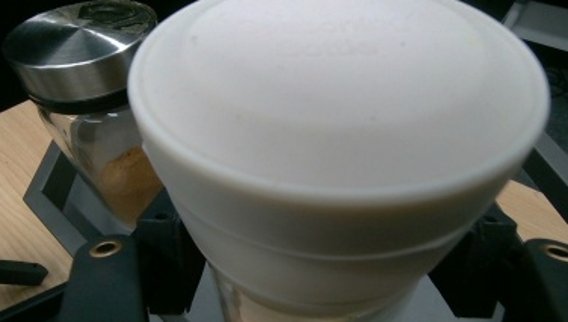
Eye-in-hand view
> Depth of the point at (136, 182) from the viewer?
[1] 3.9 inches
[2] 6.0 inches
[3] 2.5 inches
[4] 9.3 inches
2
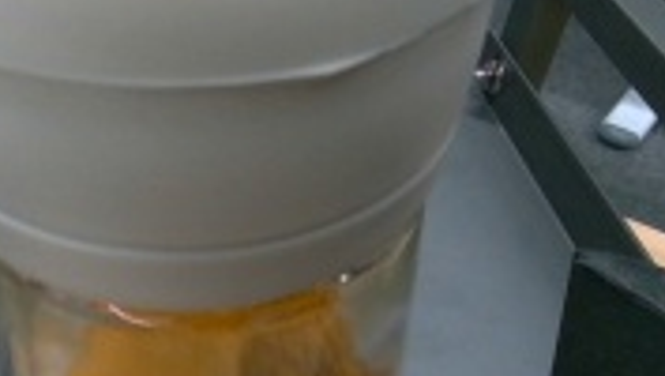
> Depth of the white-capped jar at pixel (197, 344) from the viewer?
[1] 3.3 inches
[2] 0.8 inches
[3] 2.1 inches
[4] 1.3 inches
1
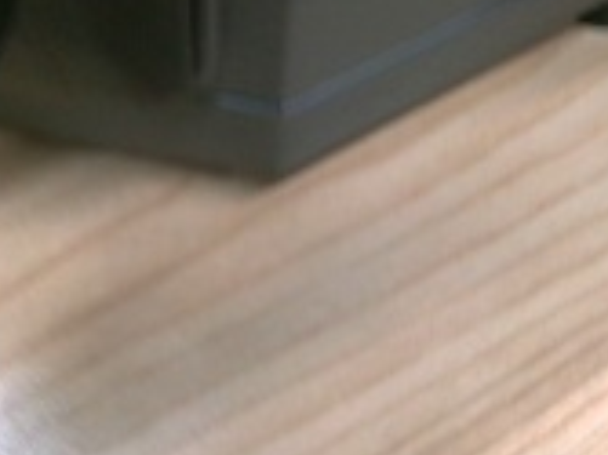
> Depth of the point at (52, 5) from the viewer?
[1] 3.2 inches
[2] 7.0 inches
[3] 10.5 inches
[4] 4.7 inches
4
